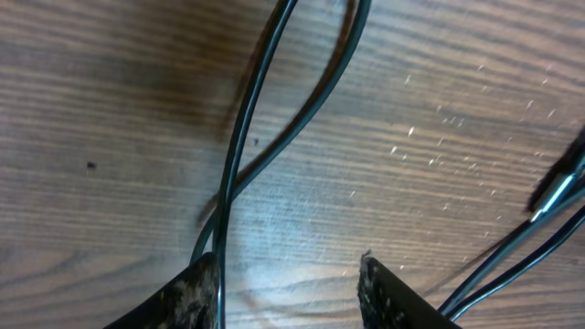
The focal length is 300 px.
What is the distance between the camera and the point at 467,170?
141 mm

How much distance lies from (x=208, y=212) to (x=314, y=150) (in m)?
0.056

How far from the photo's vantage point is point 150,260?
0.477ft

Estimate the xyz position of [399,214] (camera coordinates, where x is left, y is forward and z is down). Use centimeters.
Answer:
(-5.3, 14.8, 2.5)

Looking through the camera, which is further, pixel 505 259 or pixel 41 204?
pixel 505 259

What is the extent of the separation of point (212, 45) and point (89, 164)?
7.1 centimetres

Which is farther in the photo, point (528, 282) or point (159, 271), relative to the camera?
point (528, 282)

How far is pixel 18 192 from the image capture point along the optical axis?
12.3 centimetres

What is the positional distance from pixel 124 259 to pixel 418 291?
0.531 feet

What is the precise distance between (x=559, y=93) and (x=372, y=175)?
0.288 feet

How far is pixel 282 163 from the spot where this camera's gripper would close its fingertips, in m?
0.049

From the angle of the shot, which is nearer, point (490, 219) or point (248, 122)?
point (248, 122)

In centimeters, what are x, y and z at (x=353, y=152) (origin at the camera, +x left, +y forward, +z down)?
(-2.6, 13.1, -0.6)

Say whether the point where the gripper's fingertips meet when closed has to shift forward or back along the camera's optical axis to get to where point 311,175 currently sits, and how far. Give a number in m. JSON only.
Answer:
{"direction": "forward", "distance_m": 0.038}

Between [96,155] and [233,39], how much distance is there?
0.073 m

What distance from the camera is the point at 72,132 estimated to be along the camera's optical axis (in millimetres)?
115

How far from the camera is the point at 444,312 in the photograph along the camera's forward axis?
18.3 centimetres

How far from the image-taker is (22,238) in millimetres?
133

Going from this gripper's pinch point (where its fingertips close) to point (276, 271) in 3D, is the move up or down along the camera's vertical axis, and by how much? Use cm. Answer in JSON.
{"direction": "down", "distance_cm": 2.3}

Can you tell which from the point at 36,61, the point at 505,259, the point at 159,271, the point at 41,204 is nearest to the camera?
the point at 36,61

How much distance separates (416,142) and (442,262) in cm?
8.0

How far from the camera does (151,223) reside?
13.6cm

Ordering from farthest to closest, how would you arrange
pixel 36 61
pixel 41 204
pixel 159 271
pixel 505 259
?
pixel 505 259, pixel 159 271, pixel 41 204, pixel 36 61

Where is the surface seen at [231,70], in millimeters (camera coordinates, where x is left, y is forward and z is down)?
(23, 111, -35)

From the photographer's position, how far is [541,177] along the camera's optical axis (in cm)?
14.7

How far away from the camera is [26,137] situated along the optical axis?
114 mm

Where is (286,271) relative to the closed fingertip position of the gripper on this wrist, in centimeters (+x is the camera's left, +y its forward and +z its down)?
(0.3, 6.2, 2.3)
